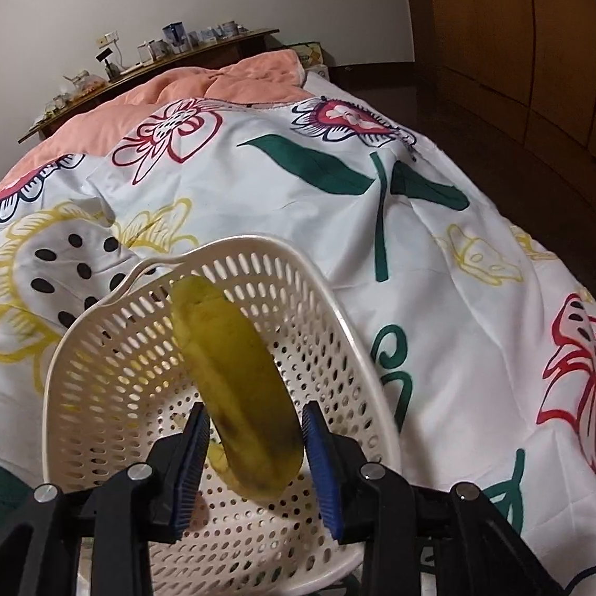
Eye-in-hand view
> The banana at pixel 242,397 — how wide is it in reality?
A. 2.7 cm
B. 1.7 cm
A. 2.7 cm
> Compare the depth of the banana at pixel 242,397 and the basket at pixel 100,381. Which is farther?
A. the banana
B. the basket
B. the basket
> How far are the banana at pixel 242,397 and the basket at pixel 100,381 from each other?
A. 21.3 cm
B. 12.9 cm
B. 12.9 cm
